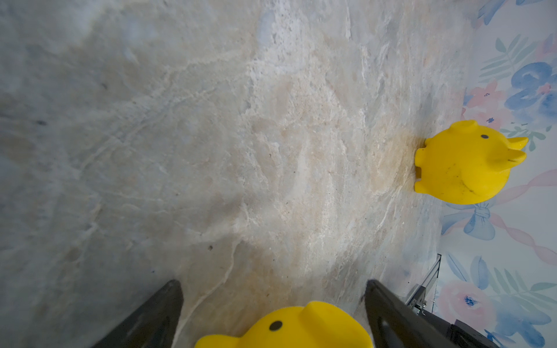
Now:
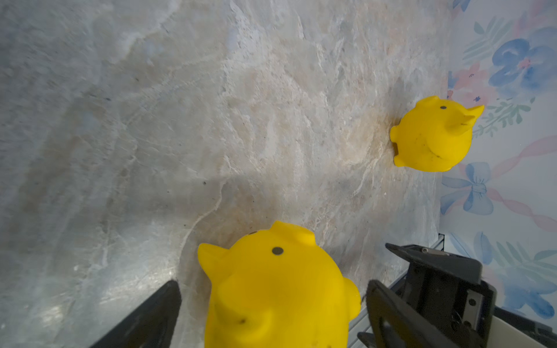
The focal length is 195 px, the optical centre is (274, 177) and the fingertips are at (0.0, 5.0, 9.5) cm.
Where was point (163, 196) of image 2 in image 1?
[144, 280]
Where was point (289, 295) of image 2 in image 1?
out of view
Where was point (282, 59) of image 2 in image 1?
[324, 64]
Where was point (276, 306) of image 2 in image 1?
out of view
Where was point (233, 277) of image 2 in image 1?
out of view
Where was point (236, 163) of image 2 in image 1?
[257, 212]
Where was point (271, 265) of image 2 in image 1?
out of view
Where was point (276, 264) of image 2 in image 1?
out of view
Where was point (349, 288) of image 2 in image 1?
out of view
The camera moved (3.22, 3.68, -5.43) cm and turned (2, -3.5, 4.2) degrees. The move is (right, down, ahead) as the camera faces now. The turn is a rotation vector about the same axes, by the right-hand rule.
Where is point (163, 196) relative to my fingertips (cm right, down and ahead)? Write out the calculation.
In image 1: (144, 280)
Lens distortion: small
With the camera's turn undone = (144, 280) rotated by (-2, 3.5, -4.2) degrees = (166, 294)
Parallax in y = 294 - 196 = 98 px
Pixels from centre = 294 - 177 = 117 px
Depth = (focal length * move down - pixels from centre * move ahead) / parallax = (195 * 3.68 - 117 * (-5.43)) / 98 = (717.6 - (-635.31)) / 98 = 1352.91 / 98 = 13.8 cm
Right of the camera = (x - centre x) * depth / focal length = (163 - 274) * 13.8 / 195 = -7.9 cm
Down from the camera = (y - centre y) * depth / focal length = (196 - 177) * 13.8 / 195 = 1.3 cm
From the fingertips = (right, down, depth) - fingertips = (-7.9, 1.3, 13.8) - (0.0, 5.0, 9.5) = (-7.9, -3.7, 4.3) cm
If I closed now, would that point be between the fingertips? no
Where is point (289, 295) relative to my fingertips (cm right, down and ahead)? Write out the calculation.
In image 1: out of view, so can't triangulate
Depth by eye ~ 10.7 cm
Right of the camera ~ 0.8 cm
Down from the camera ~ 6.1 cm
From the fingertips = (right, down, depth) - fingertips = (0.8, 6.1, 10.7) - (0.0, 5.0, 9.5) = (0.8, 1.1, 1.2) cm
If I closed now, would that point be between the fingertips? maybe
